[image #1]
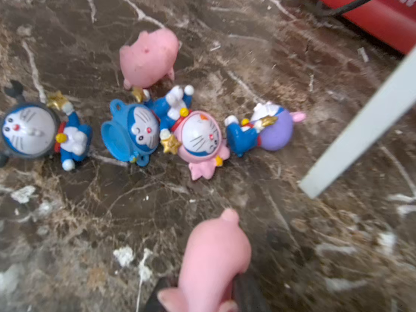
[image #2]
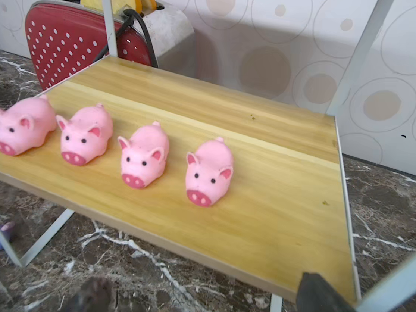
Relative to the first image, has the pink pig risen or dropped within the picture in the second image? dropped
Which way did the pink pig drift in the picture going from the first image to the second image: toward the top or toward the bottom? toward the bottom
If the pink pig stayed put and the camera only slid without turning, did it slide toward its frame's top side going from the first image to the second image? yes
